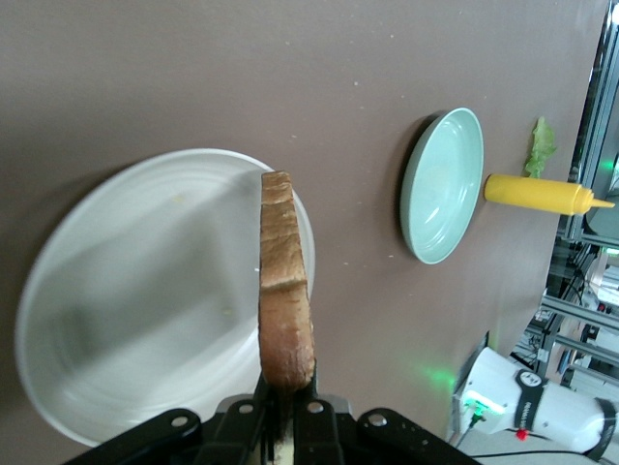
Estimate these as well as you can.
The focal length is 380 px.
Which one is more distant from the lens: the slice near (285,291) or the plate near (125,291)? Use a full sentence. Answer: Of the slice near (285,291) and the plate near (125,291), the one with the larger depth is the plate.
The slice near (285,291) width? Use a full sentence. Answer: A gripper closing on the slice near (285,291) needs an opening of about 0.7 in.
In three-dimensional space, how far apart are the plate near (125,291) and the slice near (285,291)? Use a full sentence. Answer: From the plate near (125,291) to the slice near (285,291) it is 5.6 in.
